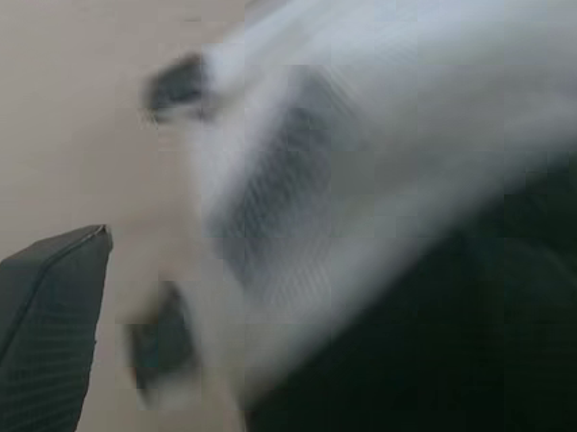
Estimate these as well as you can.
the spot at pixel <447, 195> z-depth:
8.4 centimetres
distance from the spot at pixel <553, 255> to the spot at pixel <37, 301>:
6.9 centimetres
the spot at pixel <27, 288> depth:
6.6 centimetres
the spot at pixel <37, 301> z distance from camera:
6.5 centimetres
depth reading for the spot at pixel <553, 255>:
7.6 centimetres
depth at the spot at pixel <492, 243>:
8.3 centimetres
the spot at pixel <560, 245> camera distance:
8.4 centimetres
